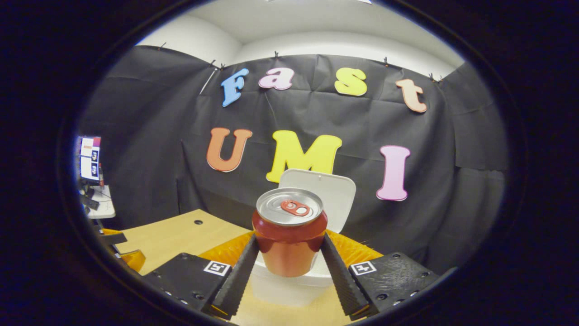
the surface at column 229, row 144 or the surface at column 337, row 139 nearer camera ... The surface at column 337, row 139
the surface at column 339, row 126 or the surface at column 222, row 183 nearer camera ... The surface at column 339, row 126
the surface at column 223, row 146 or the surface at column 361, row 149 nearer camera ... The surface at column 361, row 149
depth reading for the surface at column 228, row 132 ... 0.814 metres
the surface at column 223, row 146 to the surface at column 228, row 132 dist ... 0.104 metres
